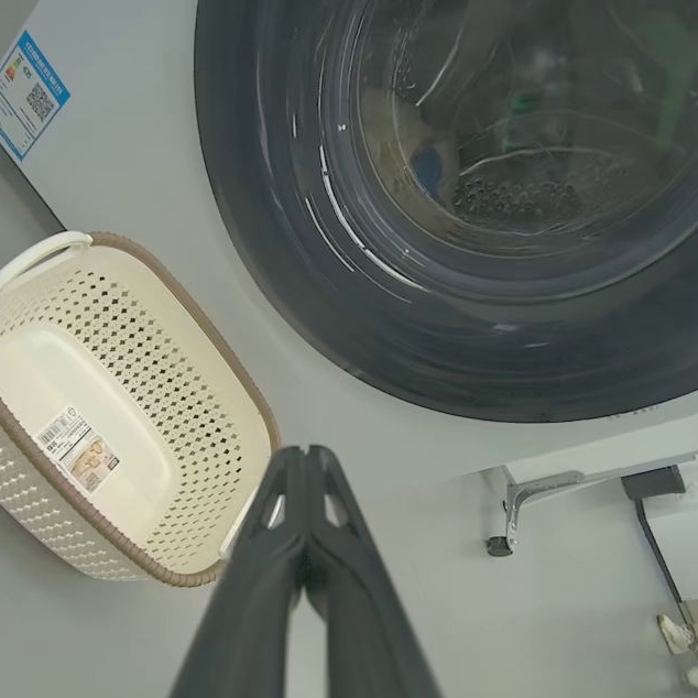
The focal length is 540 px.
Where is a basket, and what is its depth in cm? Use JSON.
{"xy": [18, 472], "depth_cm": 38.5}
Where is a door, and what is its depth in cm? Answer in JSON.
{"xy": [282, 254], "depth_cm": 46.6}
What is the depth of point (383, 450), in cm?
59.5
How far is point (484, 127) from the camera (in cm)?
43.9
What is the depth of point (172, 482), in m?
0.609
